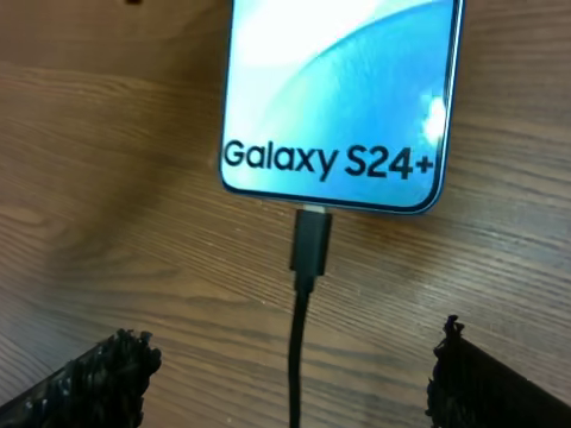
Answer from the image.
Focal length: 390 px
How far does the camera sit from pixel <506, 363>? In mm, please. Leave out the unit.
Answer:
209
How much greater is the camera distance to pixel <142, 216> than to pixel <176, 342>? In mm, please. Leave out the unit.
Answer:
45
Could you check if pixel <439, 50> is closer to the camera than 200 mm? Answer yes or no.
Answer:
Yes
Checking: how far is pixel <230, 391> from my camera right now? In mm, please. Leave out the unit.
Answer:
272
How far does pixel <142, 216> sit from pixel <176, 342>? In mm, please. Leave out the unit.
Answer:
115
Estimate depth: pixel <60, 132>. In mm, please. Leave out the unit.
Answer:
424
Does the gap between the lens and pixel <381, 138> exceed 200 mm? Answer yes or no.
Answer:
No
